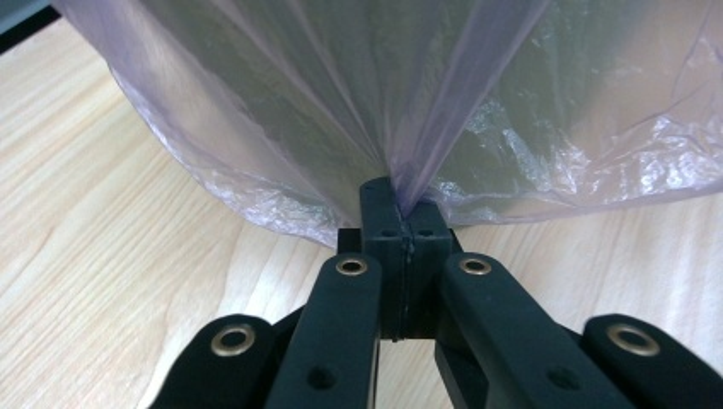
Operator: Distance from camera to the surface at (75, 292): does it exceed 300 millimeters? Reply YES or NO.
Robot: NO
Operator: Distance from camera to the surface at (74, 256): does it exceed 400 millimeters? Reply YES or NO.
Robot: NO
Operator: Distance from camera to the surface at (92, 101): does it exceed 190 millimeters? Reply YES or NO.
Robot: YES
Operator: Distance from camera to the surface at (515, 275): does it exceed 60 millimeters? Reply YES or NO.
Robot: YES
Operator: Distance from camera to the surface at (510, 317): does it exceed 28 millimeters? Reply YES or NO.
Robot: YES
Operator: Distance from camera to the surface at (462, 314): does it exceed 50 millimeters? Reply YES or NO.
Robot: YES
